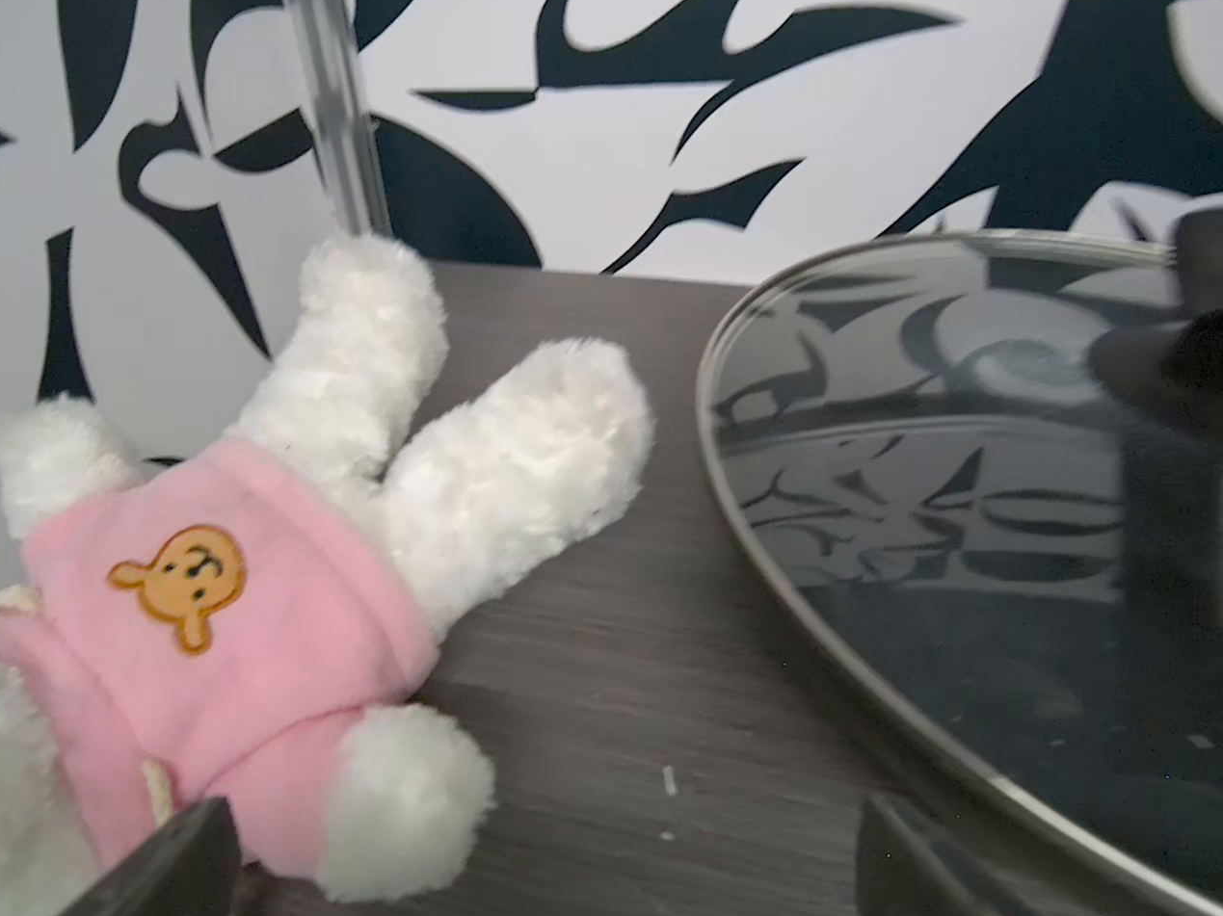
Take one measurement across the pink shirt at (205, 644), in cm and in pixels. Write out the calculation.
Real size ≈ 11.9 cm
Endpoints: (114, 494), (320, 832)
Size in the image = √((320 − 114)² + (832 − 494)²) = 396 px
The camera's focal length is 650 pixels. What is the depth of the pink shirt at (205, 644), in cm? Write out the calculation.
Distance from the camera = focal length × real size ÷ size in the image = 650 × 11.9 ÷ 396 = 19.5 cm
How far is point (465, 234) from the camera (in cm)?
53.4
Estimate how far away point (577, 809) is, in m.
0.225
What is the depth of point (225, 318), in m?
0.434
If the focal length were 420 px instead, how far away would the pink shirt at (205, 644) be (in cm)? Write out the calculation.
Distance from the camera = focal length × real size ÷ size in the image = 420 × 11.9 ÷ 396 = 12.6 cm
